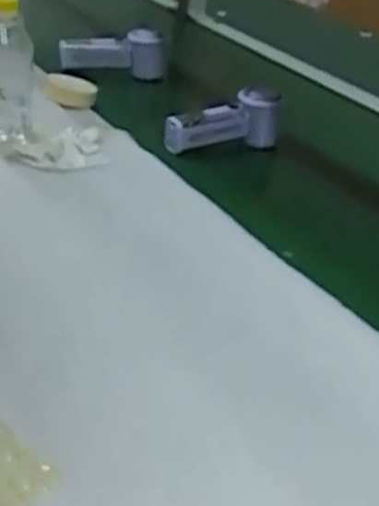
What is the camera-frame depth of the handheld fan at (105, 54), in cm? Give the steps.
Edge pixels: (59, 54), (164, 54)
Actual span across the view ≈ 15.1 cm
Span in pixels = 164 - 59 = 105 px
Focal length ≈ 740 px
Distance from the camera = focal length × actual span / span in pixels = 740 × 15.1 / 105 = 106.4 cm
